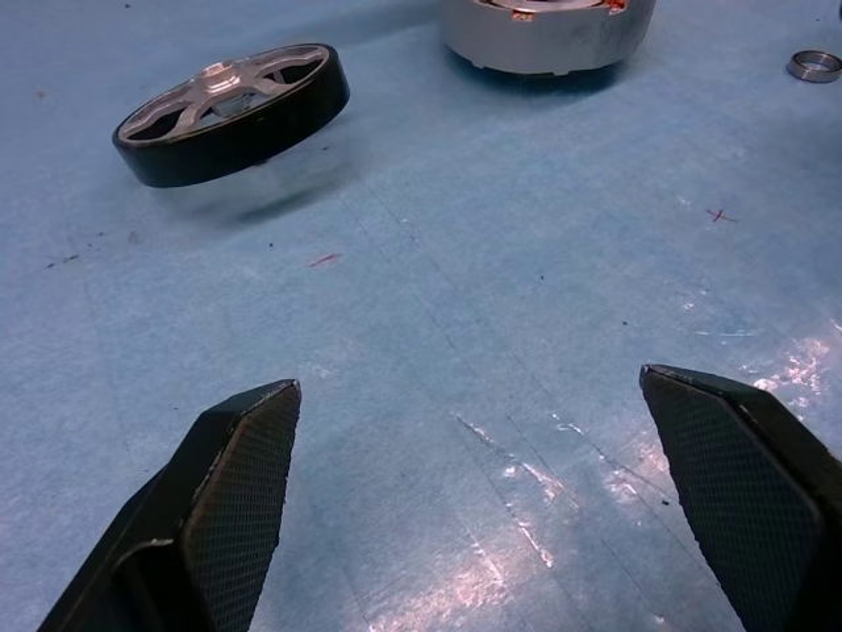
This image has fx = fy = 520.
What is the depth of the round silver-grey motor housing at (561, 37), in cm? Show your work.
Actual size: about 8.5 cm
Edge pixels: (444, 37), (643, 37)
Size in pixels = 643 - 444 = 199 px
Distance from the camera = focal length * actual size / size in pixels = 520 * 8.5 / 199 = 22.2 cm
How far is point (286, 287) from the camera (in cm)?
16.2
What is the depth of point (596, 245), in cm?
16.6
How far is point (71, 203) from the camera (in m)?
0.196
